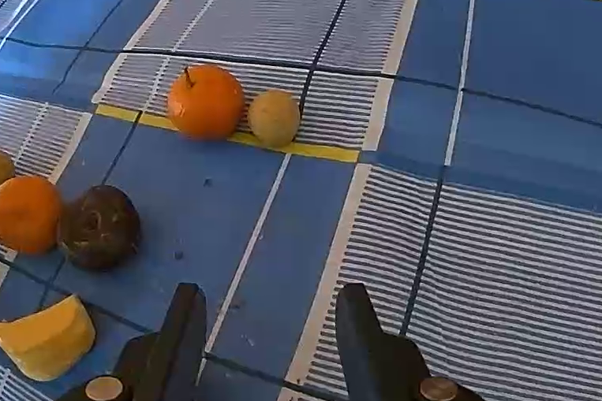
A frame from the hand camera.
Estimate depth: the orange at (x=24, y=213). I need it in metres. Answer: 0.22
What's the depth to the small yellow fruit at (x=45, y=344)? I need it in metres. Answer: 0.19
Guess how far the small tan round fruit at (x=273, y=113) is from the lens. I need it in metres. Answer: 0.23
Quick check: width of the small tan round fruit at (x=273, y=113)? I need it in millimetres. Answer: 26
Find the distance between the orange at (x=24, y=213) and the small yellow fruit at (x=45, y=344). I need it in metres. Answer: 0.07
